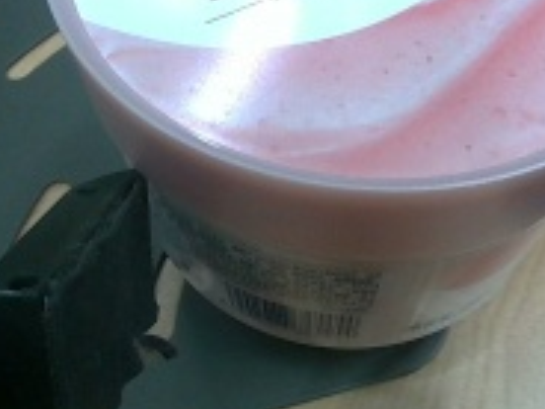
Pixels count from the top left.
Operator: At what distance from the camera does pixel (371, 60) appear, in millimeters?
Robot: 73
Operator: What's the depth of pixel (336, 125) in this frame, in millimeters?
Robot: 70
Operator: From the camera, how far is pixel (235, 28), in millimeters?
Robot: 76
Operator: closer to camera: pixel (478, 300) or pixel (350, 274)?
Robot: pixel (350, 274)
